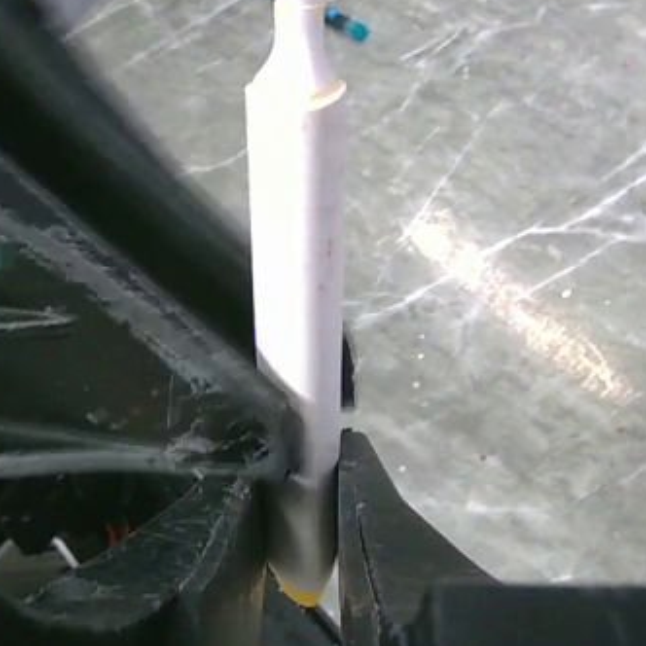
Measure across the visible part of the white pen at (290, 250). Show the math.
Real size: about 1.2 cm
Edges: (252, 252), (344, 249)
Size in the image = sqrt((344 - 252)^2 + (252 - 249)^2) = 92 px
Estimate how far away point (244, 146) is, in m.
0.467
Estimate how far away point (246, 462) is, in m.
0.115
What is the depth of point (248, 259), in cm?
13.0
